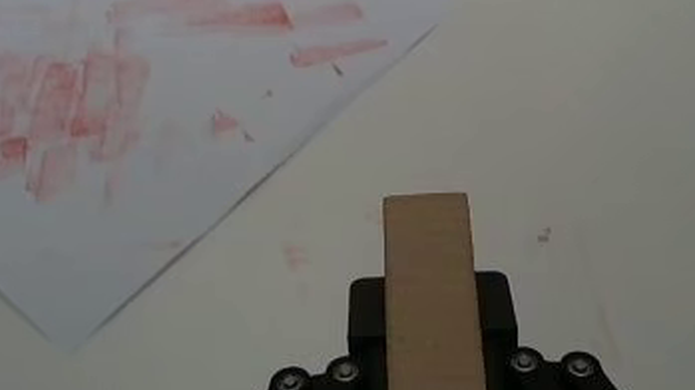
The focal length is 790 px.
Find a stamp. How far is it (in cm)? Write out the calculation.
Location: (431, 321)
Edge pixels: (386, 324), (478, 319)
Apparent size = sqrt((478 - 386)**2 + (324 - 319)**2) = 92 px
Real size ~ 1.7 cm
Distance = focal length * real size / apparent size = 790 * 1.7 / 92 = 14.6 cm
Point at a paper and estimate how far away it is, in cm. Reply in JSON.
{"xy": [74, 48], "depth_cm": 32.5}
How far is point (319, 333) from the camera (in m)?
0.259
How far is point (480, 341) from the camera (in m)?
0.147
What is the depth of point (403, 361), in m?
0.145
